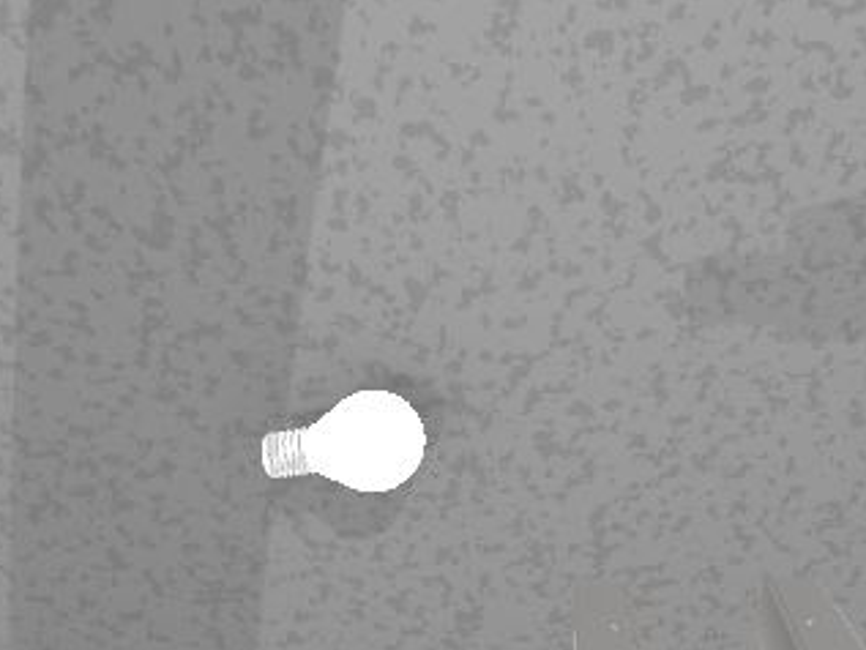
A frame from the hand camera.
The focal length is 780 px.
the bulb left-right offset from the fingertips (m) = 0.071 to the left
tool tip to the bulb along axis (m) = 0.094
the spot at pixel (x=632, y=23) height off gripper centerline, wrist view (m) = 0.083 up
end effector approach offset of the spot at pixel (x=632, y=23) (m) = 0.119
